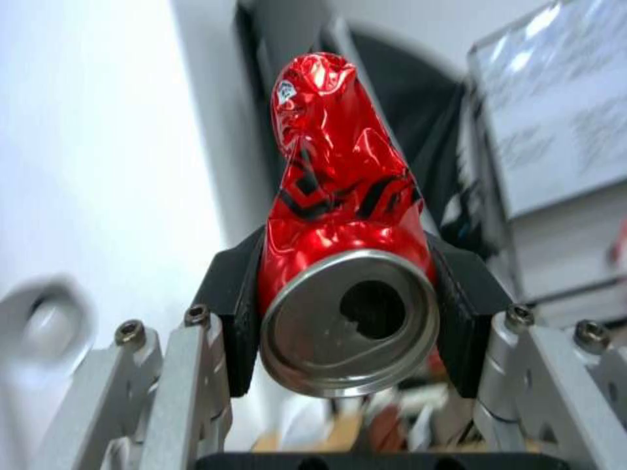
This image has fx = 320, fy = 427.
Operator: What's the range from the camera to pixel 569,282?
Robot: about 7.2 ft
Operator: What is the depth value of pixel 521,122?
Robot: about 6.6 ft
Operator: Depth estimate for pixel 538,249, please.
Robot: about 7.2 ft
